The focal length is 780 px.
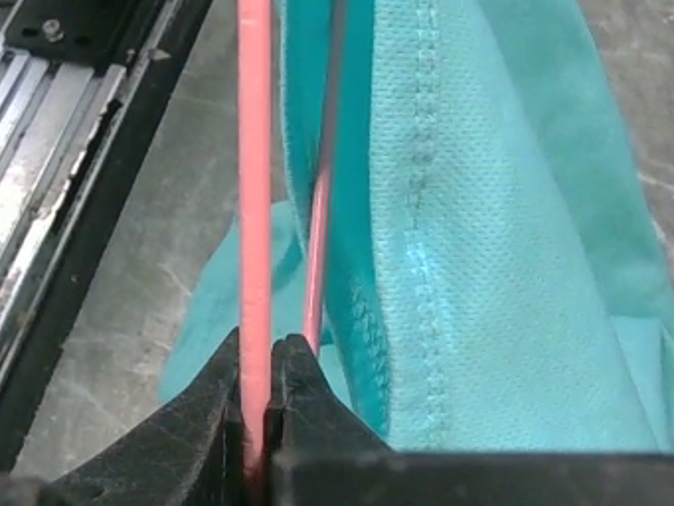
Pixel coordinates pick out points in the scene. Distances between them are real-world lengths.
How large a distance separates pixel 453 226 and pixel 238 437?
0.216ft

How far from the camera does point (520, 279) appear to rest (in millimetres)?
156

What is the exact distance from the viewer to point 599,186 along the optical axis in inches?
11.10

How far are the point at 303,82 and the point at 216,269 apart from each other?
211mm

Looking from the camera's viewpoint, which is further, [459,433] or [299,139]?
[299,139]

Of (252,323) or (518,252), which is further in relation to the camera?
(518,252)

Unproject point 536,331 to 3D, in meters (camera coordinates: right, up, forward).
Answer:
(0.040, -0.016, 0.160)

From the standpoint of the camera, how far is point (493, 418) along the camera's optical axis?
15.5cm

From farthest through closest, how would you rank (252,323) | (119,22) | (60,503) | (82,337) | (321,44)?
(119,22), (82,337), (321,44), (252,323), (60,503)

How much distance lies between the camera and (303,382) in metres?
0.115

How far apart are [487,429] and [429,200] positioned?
0.047 m

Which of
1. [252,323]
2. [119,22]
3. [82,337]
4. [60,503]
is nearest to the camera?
[60,503]

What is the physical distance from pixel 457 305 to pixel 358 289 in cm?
3.8

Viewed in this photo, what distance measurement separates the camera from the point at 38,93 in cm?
44.8

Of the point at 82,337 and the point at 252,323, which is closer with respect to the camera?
the point at 252,323

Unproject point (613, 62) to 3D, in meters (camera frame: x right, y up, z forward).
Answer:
(0.153, 0.106, 0.438)

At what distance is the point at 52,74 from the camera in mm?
455

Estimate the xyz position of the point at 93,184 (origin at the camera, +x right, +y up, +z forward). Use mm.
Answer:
(-135, 38, 425)

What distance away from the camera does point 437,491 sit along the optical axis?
0.119ft

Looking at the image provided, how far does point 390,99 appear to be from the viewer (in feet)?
0.464

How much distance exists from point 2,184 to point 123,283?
0.099 m

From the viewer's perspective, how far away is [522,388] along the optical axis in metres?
0.159

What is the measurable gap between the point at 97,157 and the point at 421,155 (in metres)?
0.328
